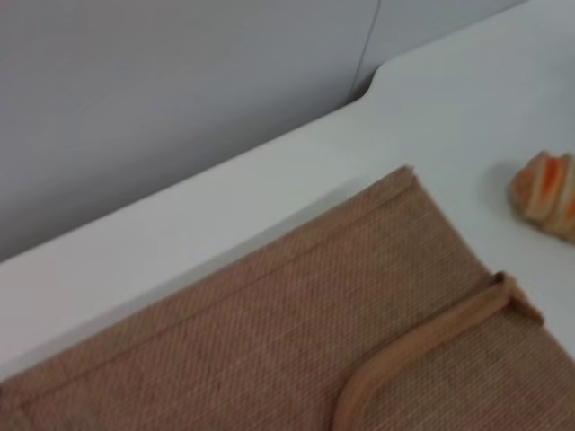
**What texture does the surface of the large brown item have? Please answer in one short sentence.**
It has a coarse, woven texture resembling burlap.

**depth from camera for the pale grey wall at pixel [180, 90]
(Unit: inches) Answer in JSON.**
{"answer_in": 13.0}

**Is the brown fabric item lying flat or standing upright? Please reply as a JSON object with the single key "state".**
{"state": "lying flat"}

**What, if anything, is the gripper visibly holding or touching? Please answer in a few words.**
Nothing visible; no gripper in view.

